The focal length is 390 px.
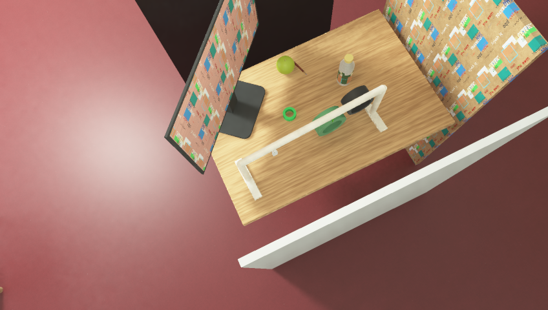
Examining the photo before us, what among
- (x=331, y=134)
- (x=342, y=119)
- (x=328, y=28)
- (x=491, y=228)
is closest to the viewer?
(x=342, y=119)

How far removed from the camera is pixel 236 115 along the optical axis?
1.443 m

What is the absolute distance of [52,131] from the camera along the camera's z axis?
2179 millimetres

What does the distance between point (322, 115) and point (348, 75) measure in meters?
0.213

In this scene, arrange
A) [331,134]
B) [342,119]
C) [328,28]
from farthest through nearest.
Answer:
[328,28] > [331,134] > [342,119]

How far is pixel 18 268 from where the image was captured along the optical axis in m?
1.969

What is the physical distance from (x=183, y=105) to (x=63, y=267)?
1476mm

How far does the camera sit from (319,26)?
2121mm

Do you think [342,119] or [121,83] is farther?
[121,83]

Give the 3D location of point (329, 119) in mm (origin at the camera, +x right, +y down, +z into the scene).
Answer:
(172, -111, 1199)

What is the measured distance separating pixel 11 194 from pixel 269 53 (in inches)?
62.66

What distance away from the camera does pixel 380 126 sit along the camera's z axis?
1393 millimetres

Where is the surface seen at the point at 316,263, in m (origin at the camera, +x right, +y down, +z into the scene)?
(0.207, 0.529, 1.886)

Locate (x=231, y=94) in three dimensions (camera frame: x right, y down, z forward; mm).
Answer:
(-146, -208, 1329)

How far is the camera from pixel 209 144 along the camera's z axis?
4.062 feet

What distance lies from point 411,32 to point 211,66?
2.734 ft

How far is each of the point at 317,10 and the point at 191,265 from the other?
1.442 m

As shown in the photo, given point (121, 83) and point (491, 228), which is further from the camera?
point (121, 83)

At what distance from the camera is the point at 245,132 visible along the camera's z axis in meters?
1.420

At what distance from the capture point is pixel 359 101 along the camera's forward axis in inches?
47.51

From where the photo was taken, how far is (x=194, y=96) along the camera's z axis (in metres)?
1.015

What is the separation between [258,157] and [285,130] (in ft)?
0.911
